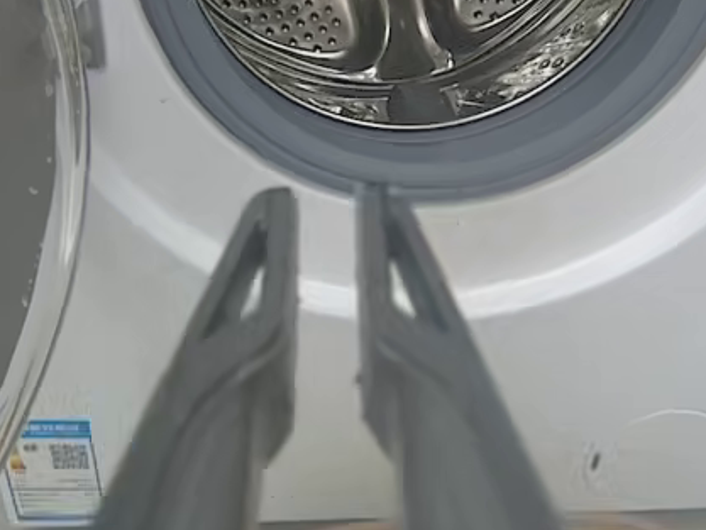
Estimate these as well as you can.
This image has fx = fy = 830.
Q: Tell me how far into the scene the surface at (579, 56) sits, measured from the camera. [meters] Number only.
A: 0.519
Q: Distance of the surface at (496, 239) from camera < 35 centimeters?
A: No.
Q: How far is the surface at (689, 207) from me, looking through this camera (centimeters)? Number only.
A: 53.3
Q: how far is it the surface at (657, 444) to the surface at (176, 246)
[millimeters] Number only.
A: 390
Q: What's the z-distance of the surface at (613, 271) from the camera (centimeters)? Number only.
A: 54.7
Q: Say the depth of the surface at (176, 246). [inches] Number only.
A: 20.6
